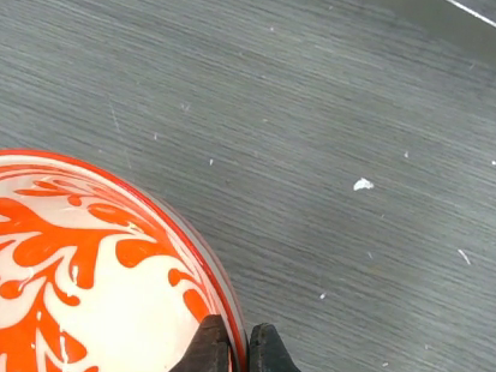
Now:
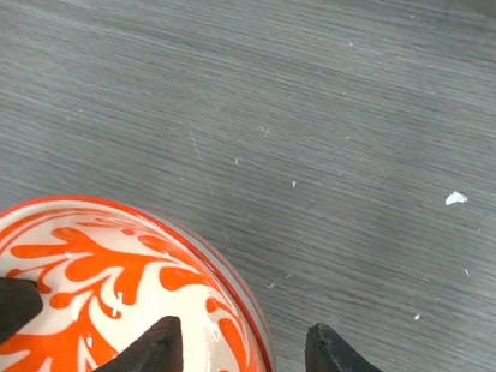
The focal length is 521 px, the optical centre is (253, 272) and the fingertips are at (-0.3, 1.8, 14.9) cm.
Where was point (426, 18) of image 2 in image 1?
[344, 10]
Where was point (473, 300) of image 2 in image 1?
[374, 281]
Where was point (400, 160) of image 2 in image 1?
[313, 144]
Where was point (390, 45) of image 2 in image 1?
[309, 33]
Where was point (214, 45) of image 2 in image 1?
[137, 18]
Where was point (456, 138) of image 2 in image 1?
[366, 127]
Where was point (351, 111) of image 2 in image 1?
[269, 94]
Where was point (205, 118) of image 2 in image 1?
[126, 91]
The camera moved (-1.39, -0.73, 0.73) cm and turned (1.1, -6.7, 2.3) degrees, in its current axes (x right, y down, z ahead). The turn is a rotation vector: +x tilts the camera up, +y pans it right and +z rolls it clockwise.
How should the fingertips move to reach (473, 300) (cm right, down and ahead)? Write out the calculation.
Match in image 1: (374, 281)
Lens distortion: small
Corrected for the turn = (374, 281) rotated by (-1.1, 6.7, -2.3) degrees = (441, 285)
Parallax in x = 441 - 473 = -32 px
Pixels from centre = 441 - 253 = 188 px
Depth = (focal length * move right - pixels from centre * move ahead) / parallax = (521 * (-1.39) - 188 * 0.73) / (-32) = (-724.19 - 137.24) / (-32) = -861.43 / (-32) = 26.9 cm
Right of the camera = (x - centre x) * depth / focal length = (473 - 253) * 26.9 / 521 = 11.4 cm
Down from the camera = (y - centre y) * depth / focal length = (300 - 272) * 26.9 / 521 = 1.4 cm
From the fingertips = (right, down, depth) - fingertips = (11.4, 1.4, 26.9) - (-0.3, 1.8, 14.9) = (11.7, -0.4, 12.0) cm
Between the fingers? no
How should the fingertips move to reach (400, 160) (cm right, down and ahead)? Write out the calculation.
Match in image 1: (313, 144)
Lens distortion: small
Corrected for the turn = (313, 144) rotated by (-1.1, 6.7, -2.3) degrees = (370, 149)
Parallax in x = 370 - 400 = -30 px
Pixels from centre = 370 - 253 = 117 px
Depth = (focal length * move right - pixels from centre * move ahead) / parallax = (521 * (-1.39) - 117 * 0.73) / (-30) = (-724.19 - 85.41) / (-30) = -809.6 / (-30) = 27.0 cm
Right of the camera = (x - centre x) * depth / focal length = (400 - 253) * 27.0 / 521 = 7.6 cm
Down from the camera = (y - centre y) * depth / focal length = (160 - 272) * 27.0 / 521 = -5.8 cm
From the fingertips = (right, down, depth) - fingertips = (7.6, -5.8, 27.0) - (-0.3, 1.8, 14.9) = (7.9, -7.6, 12.1) cm
Between the fingers? no
